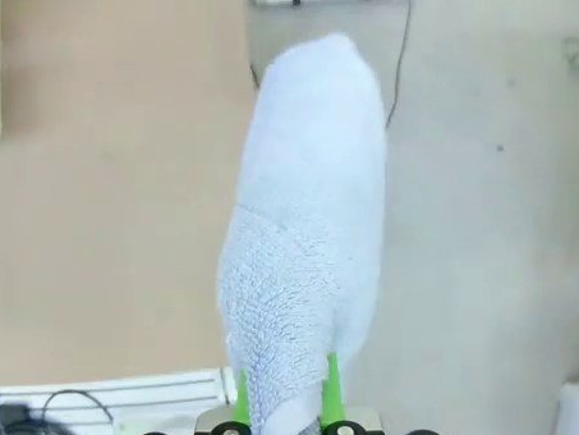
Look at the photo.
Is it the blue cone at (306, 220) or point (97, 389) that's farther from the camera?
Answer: point (97, 389)
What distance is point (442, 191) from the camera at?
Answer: approx. 147.6 centimeters
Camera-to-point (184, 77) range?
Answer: approx. 52.3 centimeters
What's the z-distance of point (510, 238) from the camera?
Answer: approx. 149.1 centimeters
